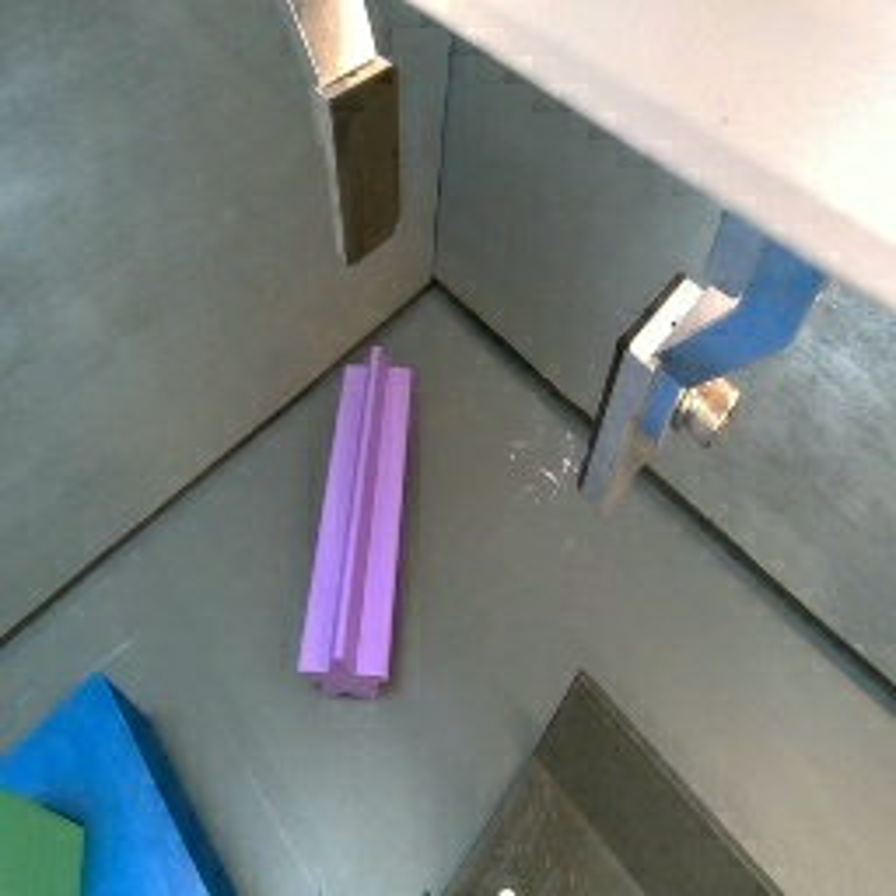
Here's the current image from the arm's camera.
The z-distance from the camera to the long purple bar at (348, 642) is 10.0 inches.
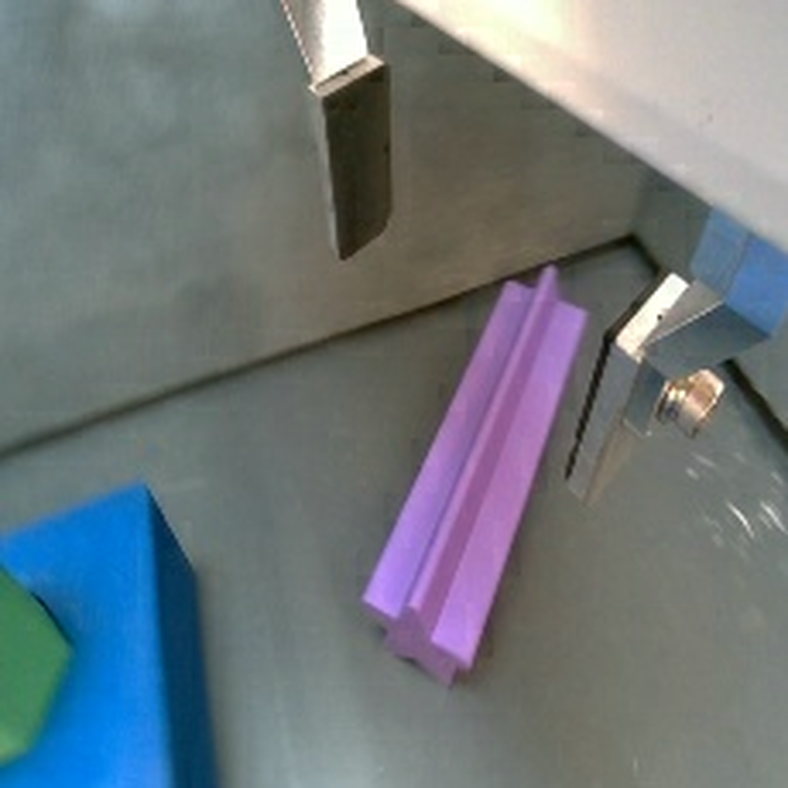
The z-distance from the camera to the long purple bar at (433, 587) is 7.3 inches.
